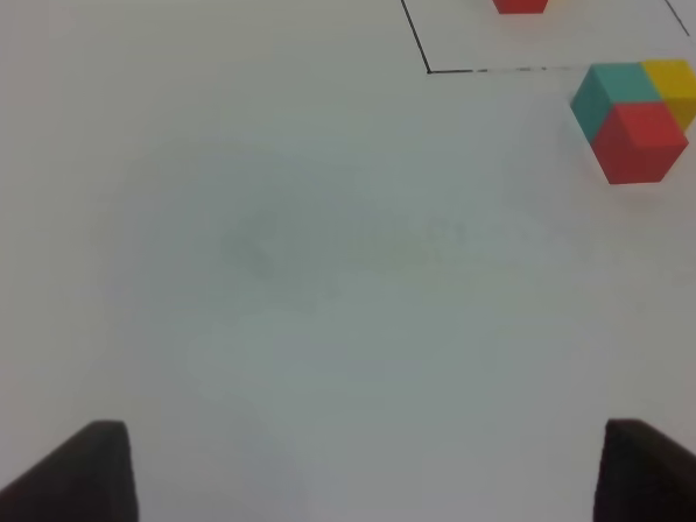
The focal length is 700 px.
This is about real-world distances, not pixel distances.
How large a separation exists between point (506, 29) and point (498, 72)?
0.050 m

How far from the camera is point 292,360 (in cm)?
35.1

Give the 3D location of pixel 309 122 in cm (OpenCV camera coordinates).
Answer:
(-2.4, -8.7, 44.8)

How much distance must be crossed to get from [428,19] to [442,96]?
80 millimetres

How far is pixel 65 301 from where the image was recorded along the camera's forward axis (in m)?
0.355

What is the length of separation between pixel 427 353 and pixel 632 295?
0.428 ft

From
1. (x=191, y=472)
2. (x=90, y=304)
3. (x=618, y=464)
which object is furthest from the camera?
(x=90, y=304)

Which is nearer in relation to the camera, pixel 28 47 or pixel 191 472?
pixel 191 472

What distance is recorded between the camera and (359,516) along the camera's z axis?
311 mm

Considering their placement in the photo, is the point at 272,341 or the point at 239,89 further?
the point at 239,89

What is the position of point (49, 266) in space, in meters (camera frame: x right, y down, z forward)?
(-0.153, 0.003, 0.366)

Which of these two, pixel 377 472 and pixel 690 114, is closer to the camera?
pixel 377 472

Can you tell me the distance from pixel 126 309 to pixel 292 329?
0.083 meters

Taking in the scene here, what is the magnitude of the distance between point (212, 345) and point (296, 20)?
0.262 metres

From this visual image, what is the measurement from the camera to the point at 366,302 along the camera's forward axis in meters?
0.377

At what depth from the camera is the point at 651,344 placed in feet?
1.264

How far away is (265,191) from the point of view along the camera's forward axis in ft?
1.353

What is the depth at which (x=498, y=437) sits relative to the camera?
13.44 inches

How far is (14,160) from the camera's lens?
0.403 metres

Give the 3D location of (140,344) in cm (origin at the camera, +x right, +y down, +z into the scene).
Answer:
(-10.1, 4.1, 34.6)

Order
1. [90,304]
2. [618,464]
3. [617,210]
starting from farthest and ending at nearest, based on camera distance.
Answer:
1. [617,210]
2. [90,304]
3. [618,464]

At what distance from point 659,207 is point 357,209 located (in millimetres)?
192

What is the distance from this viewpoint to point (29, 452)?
12.14 inches
